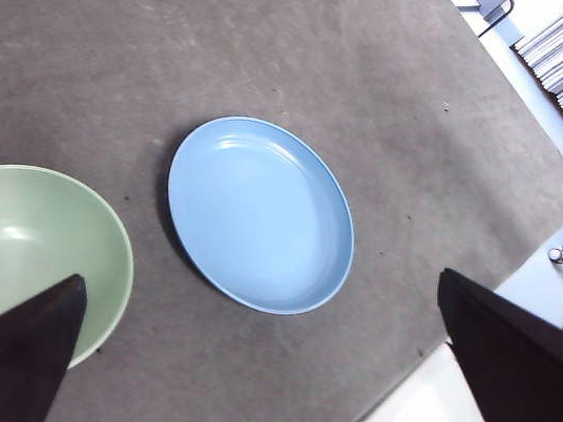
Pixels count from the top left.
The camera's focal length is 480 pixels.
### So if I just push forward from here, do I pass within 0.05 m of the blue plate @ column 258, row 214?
No

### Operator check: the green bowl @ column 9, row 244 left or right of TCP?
I'm going with left.

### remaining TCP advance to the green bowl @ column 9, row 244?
About 19.5 cm, forward only.

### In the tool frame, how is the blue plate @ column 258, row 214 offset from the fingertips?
Go 0.6 cm left, 13.3 cm down and 31.7 cm forward.

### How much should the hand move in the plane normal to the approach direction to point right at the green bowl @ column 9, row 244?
To line the gripper up with the green bowl @ column 9, row 244 in its own frame, it should move 18.1 cm left and 9.7 cm down.

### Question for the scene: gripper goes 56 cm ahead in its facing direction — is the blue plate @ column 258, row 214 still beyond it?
No

